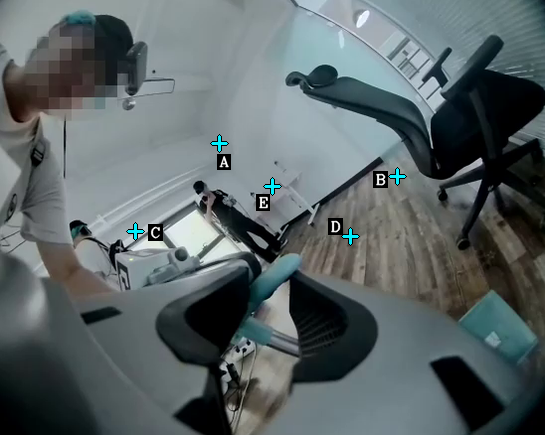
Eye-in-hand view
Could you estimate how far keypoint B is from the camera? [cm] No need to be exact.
119
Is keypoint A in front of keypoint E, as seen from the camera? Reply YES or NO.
NO.
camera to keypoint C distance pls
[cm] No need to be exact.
192
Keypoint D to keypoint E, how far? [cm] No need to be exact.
140
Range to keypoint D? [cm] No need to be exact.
126
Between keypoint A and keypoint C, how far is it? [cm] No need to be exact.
244
